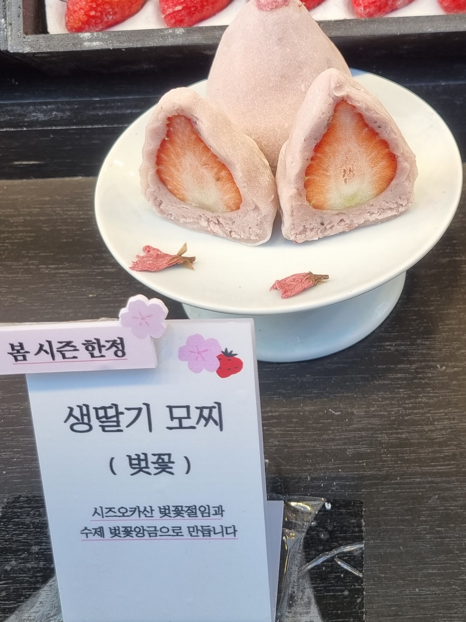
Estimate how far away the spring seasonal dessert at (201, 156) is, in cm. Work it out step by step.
Opposite edges: (191, 88), (191, 229)
True size ≈ 5.6 cm
Size in pixels = 229 - 88 = 141 px
Focal length ≈ 830 px
Distance = focal length · true size / size in pixels = 830 · 5.6 / 141 = 33.0 cm
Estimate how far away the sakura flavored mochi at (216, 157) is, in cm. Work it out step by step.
Opposite edges: (190, 88), (190, 229)
True size ≈ 5.6 cm
Size in pixels = 229 - 88 = 141 px
Distance = focal length · true size / size in pixels = 830 · 5.6 / 141 = 33.0 cm
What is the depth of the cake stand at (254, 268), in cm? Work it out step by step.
Opposite edges: (95, 197), (460, 197)
True size ≈ 16.4 cm
Size in pixels = 460 - 95 = 365 px
Distance = focal length · true size / size in pixels = 830 · 16.4 / 365 = 37.3 cm
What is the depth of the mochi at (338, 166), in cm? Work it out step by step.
Opposite edges: (331, 68), (330, 235)
True size ≈ 6.5 cm
Size in pixels = √((331 - 330)² + (235 - 68)²) = 167 px
Distance = focal length · true size / size in pixels = 830 · 6.5 / 167 = 32.3 cm
